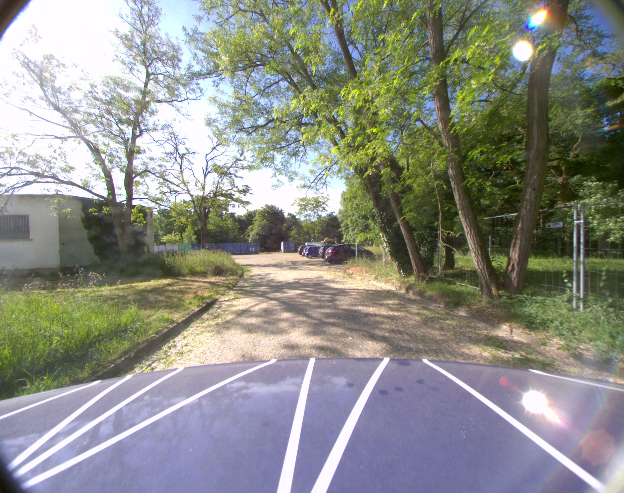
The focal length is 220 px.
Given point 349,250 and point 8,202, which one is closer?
point 8,202

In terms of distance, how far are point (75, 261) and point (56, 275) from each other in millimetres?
1144

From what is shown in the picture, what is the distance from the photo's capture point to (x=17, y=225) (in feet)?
38.9

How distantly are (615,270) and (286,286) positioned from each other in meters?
14.7

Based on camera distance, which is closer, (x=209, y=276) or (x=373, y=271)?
(x=373, y=271)

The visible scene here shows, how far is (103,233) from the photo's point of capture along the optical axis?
49.2 feet

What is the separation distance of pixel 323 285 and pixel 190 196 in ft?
65.5

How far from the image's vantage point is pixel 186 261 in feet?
42.3

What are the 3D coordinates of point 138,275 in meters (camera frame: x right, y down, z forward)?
(-9.62, 1.47, 12.04)

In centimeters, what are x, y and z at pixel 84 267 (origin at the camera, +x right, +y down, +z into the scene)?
(-1428, 114, 1368)

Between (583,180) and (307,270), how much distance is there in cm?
2547

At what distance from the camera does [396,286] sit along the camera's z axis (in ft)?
25.5

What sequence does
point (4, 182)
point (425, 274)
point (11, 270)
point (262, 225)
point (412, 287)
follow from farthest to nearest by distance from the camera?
point (262, 225) > point (11, 270) > point (4, 182) > point (425, 274) > point (412, 287)

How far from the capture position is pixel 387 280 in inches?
341

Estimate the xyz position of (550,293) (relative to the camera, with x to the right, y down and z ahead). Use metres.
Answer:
(5.60, 1.05, 5.18)

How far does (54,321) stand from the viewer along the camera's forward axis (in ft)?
9.82

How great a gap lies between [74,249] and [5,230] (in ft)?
9.17

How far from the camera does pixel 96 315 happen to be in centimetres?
372

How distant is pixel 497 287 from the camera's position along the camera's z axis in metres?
4.41

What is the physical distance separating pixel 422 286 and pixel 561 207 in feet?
68.0

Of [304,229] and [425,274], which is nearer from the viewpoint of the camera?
[425,274]

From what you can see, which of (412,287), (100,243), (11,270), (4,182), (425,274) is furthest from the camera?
(100,243)

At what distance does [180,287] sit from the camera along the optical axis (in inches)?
355
